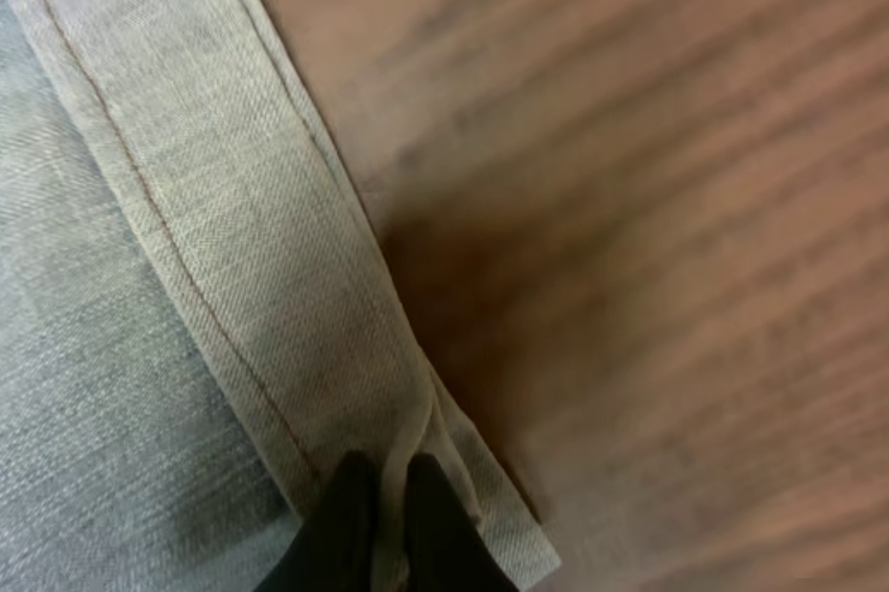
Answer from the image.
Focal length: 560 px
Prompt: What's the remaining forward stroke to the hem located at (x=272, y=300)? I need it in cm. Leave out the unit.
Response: 2.3

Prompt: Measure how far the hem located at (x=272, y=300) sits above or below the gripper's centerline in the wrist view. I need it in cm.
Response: up by 2.3

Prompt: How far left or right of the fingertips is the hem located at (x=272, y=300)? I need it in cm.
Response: left by 2.2

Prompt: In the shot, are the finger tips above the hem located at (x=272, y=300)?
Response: no

